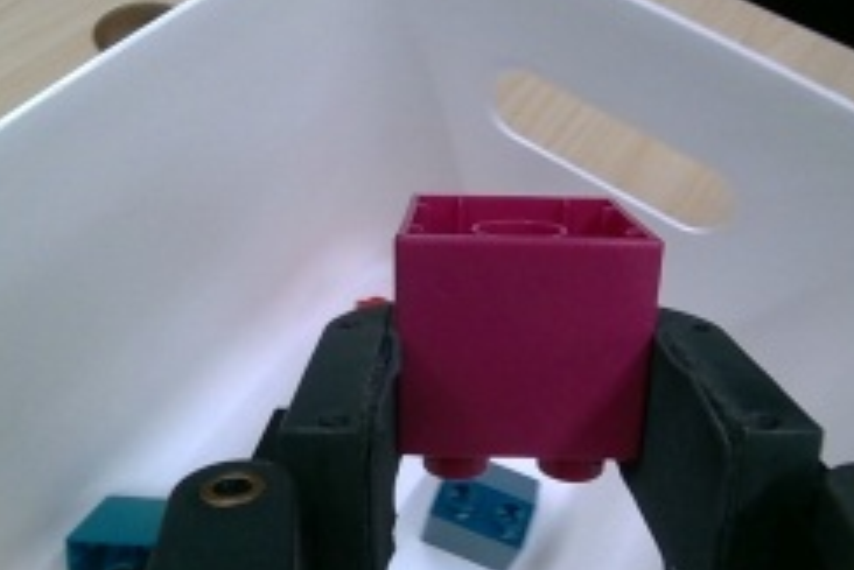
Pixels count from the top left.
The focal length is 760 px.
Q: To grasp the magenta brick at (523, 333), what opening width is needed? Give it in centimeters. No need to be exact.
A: about 3 cm
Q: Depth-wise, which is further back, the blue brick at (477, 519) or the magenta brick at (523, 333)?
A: the blue brick
